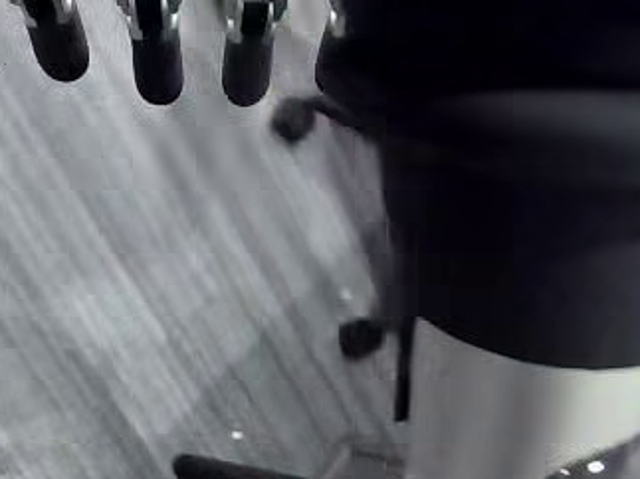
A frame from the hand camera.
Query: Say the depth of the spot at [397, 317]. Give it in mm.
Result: 1025 mm.
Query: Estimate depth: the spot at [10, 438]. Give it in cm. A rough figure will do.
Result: 60 cm.
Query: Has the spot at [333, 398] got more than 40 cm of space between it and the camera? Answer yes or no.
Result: Yes.
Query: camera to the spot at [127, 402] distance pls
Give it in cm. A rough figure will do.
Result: 69 cm.
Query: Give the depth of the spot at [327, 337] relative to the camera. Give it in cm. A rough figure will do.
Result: 91 cm.
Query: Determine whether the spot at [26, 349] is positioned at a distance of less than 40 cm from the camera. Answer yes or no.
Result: No.
